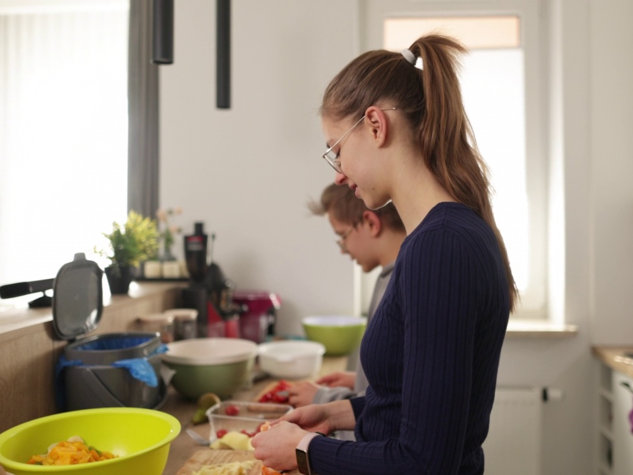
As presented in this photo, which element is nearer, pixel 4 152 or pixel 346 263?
pixel 346 263

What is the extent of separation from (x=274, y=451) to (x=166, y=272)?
1731 mm

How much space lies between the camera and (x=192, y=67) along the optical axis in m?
2.89

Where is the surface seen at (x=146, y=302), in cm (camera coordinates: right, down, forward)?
(-62, 24, 219)

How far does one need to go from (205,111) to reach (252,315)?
101 centimetres

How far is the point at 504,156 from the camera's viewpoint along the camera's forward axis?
2.97 metres

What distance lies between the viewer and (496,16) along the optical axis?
298 cm

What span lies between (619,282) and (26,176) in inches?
138

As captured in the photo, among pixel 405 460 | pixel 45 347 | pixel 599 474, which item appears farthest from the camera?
pixel 599 474

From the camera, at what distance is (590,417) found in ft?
8.81

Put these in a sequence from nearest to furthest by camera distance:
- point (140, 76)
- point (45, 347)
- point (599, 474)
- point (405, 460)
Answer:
point (405, 460)
point (45, 347)
point (599, 474)
point (140, 76)

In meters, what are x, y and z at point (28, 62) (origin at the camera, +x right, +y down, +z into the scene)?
(-1.82, -1.11, 3.87)

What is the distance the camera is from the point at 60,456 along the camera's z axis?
3.54 ft

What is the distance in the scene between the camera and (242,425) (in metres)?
1.45

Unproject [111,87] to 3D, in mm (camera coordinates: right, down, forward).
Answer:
(-1278, -938, 3790)

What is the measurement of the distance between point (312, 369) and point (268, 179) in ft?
3.58

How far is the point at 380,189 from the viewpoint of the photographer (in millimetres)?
972

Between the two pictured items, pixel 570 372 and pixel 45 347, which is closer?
pixel 45 347

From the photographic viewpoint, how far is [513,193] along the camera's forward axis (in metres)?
2.96

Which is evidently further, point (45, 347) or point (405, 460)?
point (45, 347)

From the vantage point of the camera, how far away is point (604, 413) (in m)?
2.62

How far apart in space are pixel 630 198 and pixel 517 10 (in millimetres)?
1087

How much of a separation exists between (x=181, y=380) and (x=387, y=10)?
85.1 inches
